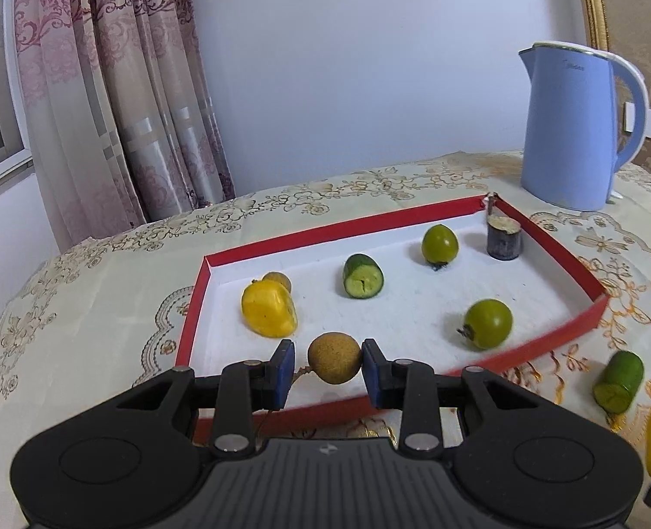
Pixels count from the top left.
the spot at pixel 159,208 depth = 0.78 m.
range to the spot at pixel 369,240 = 0.32 m.
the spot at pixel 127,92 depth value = 0.61 m.
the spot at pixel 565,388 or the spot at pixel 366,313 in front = The spot at pixel 565,388.
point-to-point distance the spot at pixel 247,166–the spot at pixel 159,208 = 0.50 m.
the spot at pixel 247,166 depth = 1.19 m.
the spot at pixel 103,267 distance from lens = 0.40 m.
